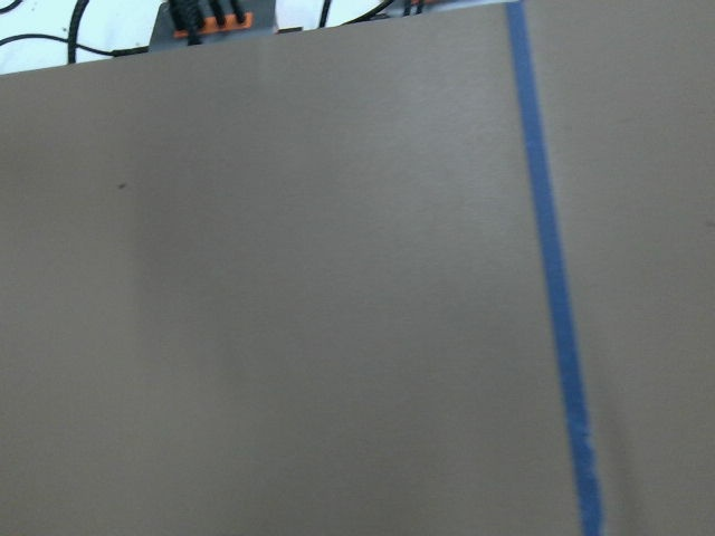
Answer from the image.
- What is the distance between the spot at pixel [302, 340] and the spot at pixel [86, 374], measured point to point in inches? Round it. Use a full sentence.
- The distance separating the spot at pixel [302, 340] and the spot at pixel [86, 374] is roughly 4 inches.
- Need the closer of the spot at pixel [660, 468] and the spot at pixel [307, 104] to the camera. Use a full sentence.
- Between the spot at pixel [660, 468] and the spot at pixel [307, 104], the one closer to the camera is the spot at pixel [660, 468].
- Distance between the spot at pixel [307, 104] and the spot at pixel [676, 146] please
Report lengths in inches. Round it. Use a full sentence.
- The straight-line distance between the spot at pixel [307, 104] and the spot at pixel [676, 146] is 7 inches.
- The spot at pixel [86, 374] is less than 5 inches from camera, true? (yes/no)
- no
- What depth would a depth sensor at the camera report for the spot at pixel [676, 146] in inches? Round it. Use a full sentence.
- Looking through the camera, the spot at pixel [676, 146] is about 10 inches away.
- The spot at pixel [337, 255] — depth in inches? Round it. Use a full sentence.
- The spot at pixel [337, 255] has a depth from the camera of 10 inches.
